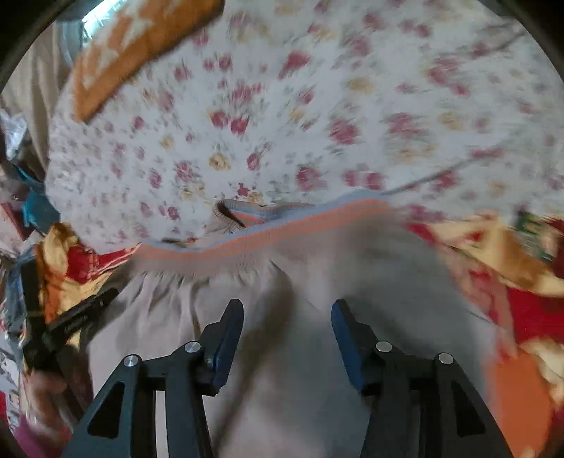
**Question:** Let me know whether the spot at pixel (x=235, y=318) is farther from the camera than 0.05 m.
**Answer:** Yes

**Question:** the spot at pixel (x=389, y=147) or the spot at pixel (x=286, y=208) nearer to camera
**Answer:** spot at pixel (x=389, y=147)

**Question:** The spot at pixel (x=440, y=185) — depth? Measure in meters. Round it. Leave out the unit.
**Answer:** 0.18

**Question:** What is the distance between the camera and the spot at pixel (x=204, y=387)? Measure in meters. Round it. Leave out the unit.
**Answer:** 0.06

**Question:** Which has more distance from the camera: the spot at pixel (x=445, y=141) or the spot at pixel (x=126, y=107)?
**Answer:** spot at pixel (x=126, y=107)

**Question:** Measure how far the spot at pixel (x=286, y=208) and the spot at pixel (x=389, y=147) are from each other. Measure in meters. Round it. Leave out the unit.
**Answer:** 0.13

